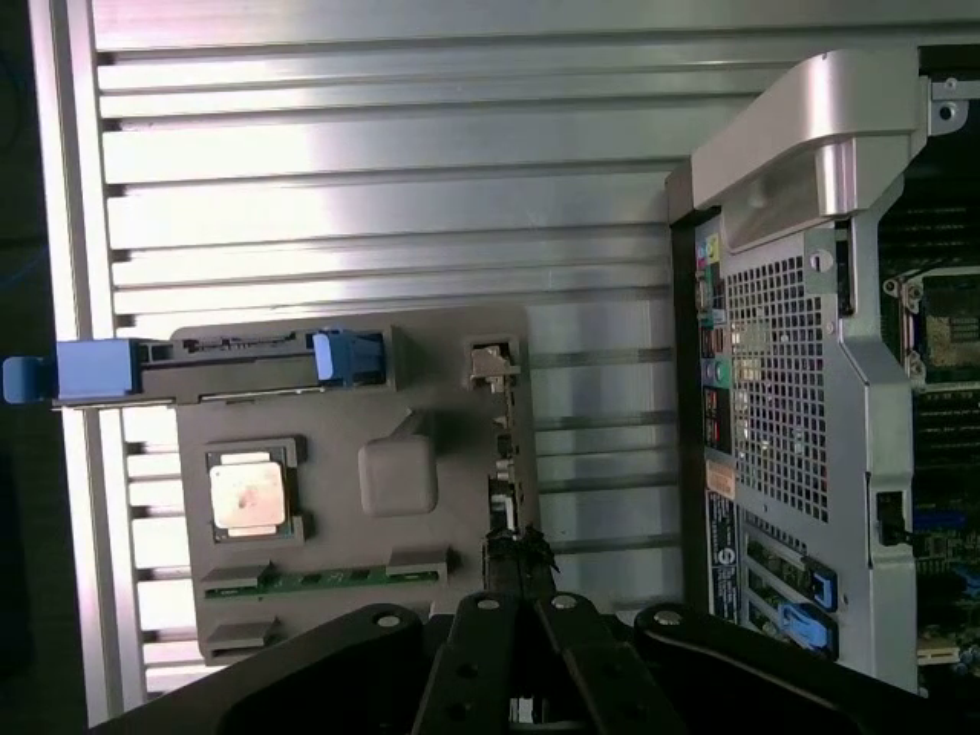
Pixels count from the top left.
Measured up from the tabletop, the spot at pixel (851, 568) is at 15.5 cm.
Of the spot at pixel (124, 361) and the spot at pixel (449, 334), the spot at pixel (449, 334) is lower.
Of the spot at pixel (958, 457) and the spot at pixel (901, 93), the spot at pixel (958, 457) is lower.
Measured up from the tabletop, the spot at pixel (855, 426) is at 16.0 cm.
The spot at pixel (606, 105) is 0.0 cm above the tabletop.
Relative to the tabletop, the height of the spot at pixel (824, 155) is 15.6 cm.
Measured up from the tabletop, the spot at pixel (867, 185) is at 16.3 cm.
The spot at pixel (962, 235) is 1.7 cm above the tabletop.
